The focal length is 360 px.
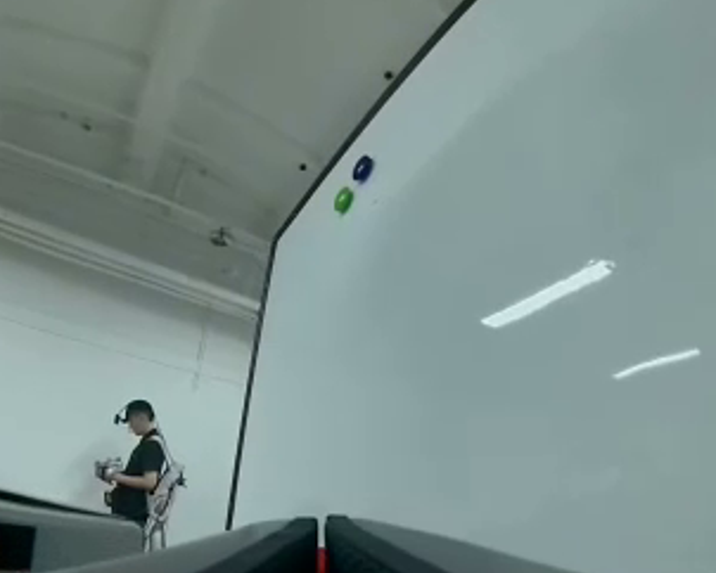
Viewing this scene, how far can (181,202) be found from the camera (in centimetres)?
319.3

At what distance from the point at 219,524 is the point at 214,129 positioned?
10.834 ft

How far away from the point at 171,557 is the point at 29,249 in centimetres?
354.1

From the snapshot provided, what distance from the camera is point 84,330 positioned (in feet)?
7.911

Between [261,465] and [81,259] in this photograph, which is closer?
[261,465]

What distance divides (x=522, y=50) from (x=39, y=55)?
3371mm

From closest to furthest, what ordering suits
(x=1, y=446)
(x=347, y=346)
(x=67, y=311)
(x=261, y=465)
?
(x=347, y=346) → (x=261, y=465) → (x=1, y=446) → (x=67, y=311)

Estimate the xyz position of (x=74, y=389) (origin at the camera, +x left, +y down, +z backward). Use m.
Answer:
(2.193, 0.752, -2.200)

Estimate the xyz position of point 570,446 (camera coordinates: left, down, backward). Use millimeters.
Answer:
(-84, 59, -122)

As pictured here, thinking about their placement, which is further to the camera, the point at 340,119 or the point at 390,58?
the point at 340,119

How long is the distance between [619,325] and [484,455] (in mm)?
82

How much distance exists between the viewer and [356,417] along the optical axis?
25.0 centimetres

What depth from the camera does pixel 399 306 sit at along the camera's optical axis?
25.5cm

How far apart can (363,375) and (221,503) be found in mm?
3101

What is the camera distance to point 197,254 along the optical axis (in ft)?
10.120

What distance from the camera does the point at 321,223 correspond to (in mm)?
456

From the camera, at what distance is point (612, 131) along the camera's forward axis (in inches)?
5.92

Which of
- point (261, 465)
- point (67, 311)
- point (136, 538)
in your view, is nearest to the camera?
point (136, 538)

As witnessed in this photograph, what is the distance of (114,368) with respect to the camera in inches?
96.96

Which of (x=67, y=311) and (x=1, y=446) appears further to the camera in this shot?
(x=67, y=311)

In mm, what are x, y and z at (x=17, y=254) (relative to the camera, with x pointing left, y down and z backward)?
(2799, -365, -2246)

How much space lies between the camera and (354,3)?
6.555ft

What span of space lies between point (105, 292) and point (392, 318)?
3214 millimetres
